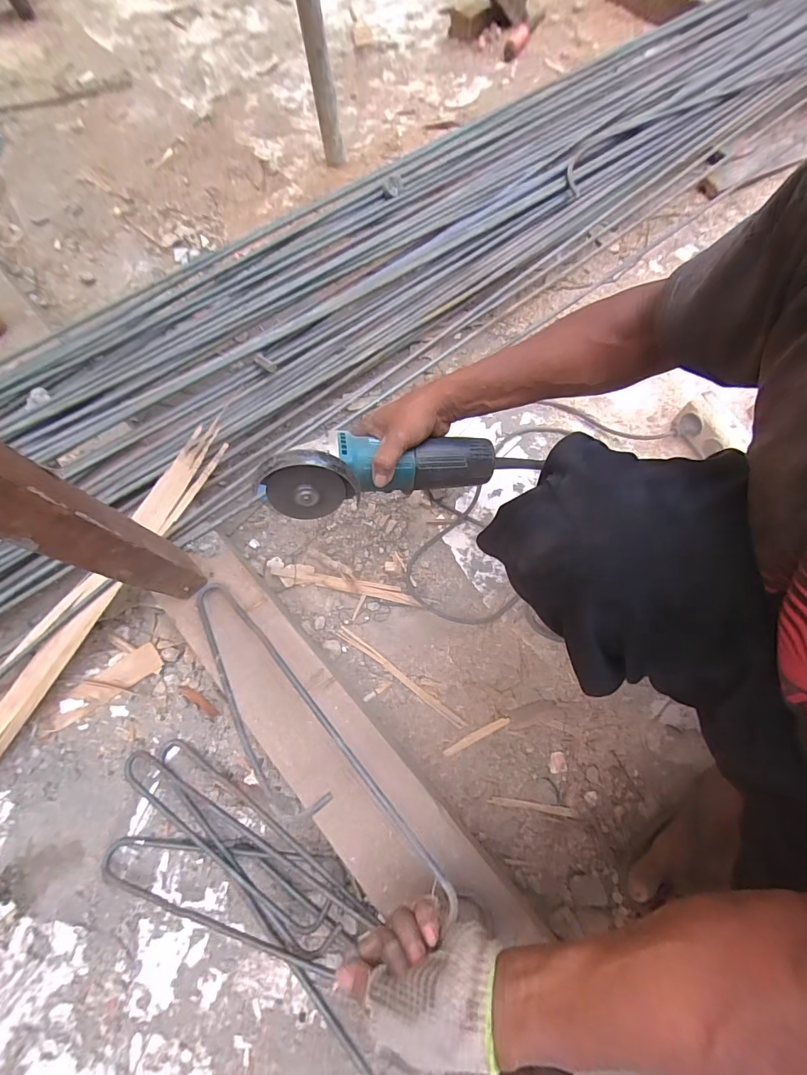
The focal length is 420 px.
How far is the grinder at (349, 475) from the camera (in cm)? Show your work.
Edge pixels: (258, 492), (491, 442)
Real size ≈ 27.1 cm
Size in pixels = √((491 - 258)² + (492 - 442)²) = 238 px
Distance = focal length · real size / size in pixels = 420 · 27.1 / 238 = 47.8 cm
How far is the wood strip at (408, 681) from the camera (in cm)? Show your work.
Edge pixels: (339, 629), (464, 726)
Real size ≈ 22.3 cm
Size in pixels = √((464 - 339)² + (726 - 629)²) = 158 px
Distance = focal length · real size / size in pixels = 420 · 22.3 / 158 = 59.3 cm
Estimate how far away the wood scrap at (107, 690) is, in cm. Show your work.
Edge pixels: (39, 733), (161, 656)
Real size ≈ 20.1 cm
Size in pixels = √((161 - 39)² + (733 - 656)²) = 144 px
Distance = focal length · real size / size in pixels = 420 · 20.1 / 144 = 58.6 cm
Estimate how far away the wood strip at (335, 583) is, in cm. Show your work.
Edge pixels: (270, 572), (411, 596)
Real size ≈ 21.6 cm
Size in pixels = √((411 - 270)² + (596 - 572)²) = 143 px
Distance = focal length · real size / size in pixels = 420 · 21.6 / 143 = 63.4 cm
